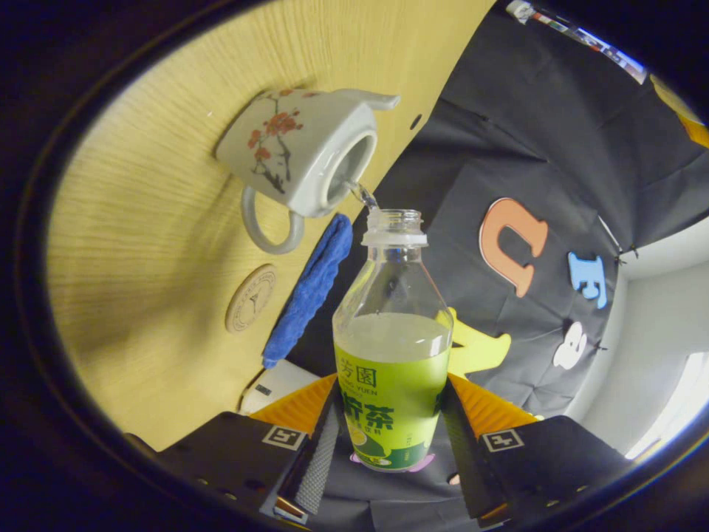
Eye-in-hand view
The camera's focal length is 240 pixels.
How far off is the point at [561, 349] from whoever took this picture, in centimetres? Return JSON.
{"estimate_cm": 65}

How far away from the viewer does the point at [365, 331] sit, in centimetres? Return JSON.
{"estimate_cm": 9}

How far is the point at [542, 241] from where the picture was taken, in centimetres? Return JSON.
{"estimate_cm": 71}

